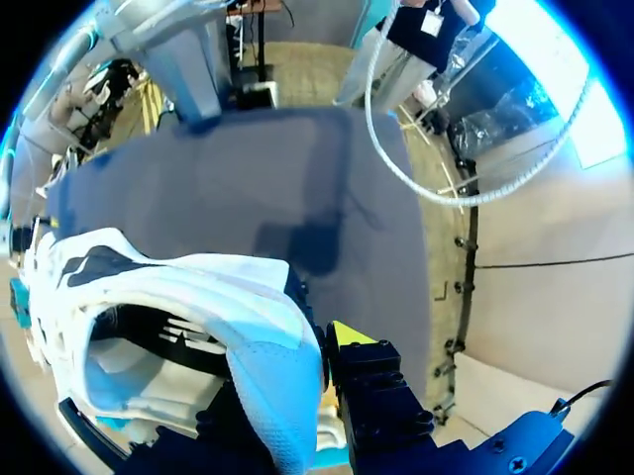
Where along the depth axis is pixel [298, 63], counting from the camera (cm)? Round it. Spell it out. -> one hundred forty-one centimetres
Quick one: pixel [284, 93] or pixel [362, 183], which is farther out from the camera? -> pixel [284, 93]
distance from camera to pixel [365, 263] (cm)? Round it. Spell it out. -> forty-nine centimetres
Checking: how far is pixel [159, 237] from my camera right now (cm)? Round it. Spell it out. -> forty-three centimetres
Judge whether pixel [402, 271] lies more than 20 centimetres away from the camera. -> yes
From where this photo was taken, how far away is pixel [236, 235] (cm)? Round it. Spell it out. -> forty-six centimetres
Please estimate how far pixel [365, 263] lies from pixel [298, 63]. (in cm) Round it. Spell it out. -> one hundred ninety-five centimetres
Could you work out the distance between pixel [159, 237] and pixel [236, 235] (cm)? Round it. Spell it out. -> twenty-two centimetres
